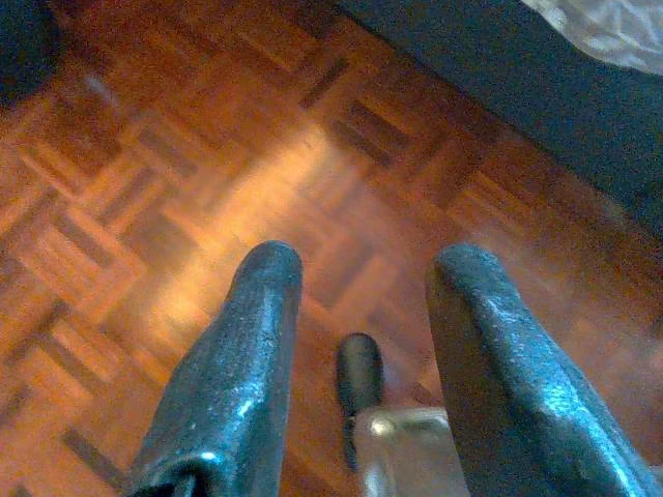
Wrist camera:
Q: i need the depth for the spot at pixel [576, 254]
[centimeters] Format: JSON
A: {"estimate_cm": 73.3}
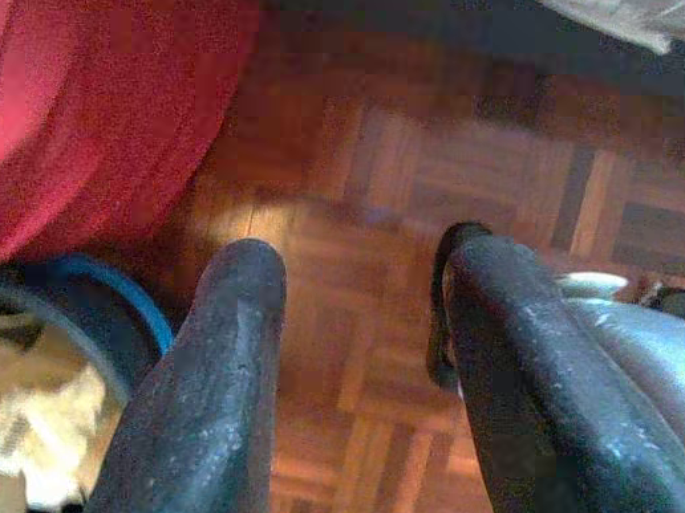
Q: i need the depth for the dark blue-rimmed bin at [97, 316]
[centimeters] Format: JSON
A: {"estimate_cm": 41.6}
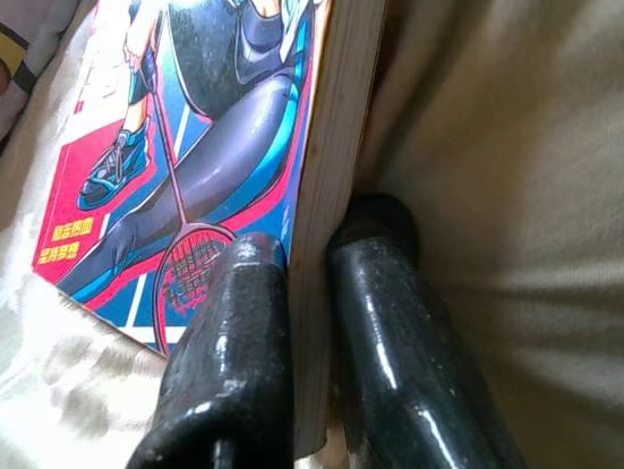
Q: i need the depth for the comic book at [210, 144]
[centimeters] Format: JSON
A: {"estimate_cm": 12.2}
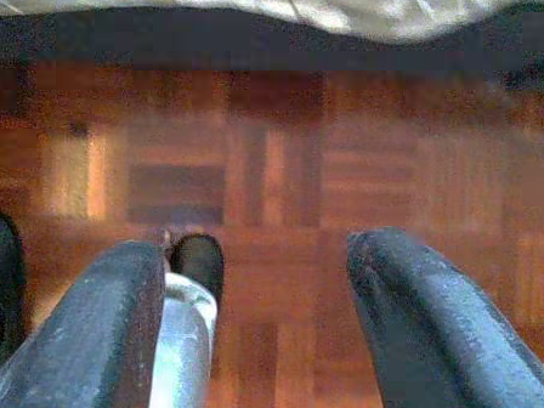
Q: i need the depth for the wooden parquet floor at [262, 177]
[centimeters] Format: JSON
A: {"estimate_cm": 66.2}
